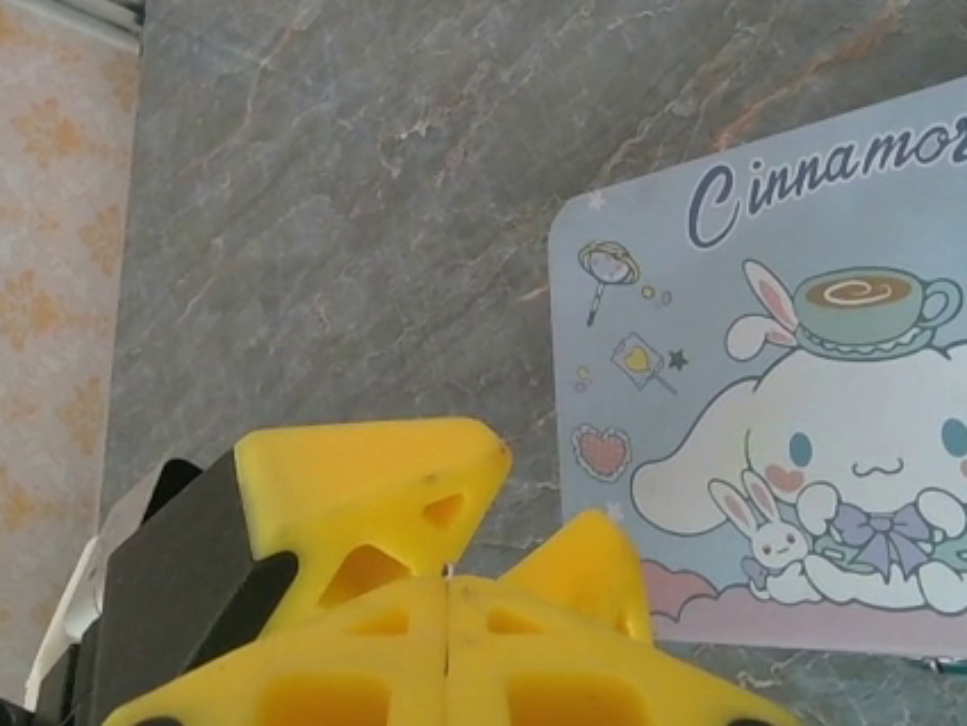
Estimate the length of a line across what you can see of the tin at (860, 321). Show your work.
Real span: about 12.8 cm
Edges: (860, 112), (860, 649)
Span in pixels = 649 - 112 = 537 px
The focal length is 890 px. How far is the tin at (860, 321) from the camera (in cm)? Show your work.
Depth = focal length * real span / span in pixels = 890 * 12.8 / 537 = 21.2 cm
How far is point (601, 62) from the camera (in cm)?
37.7
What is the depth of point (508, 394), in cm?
37.7
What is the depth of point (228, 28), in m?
0.595
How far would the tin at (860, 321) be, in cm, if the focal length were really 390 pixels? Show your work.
Depth = focal length * real span / span in pixels = 390 * 12.8 / 537 = 9.3 cm
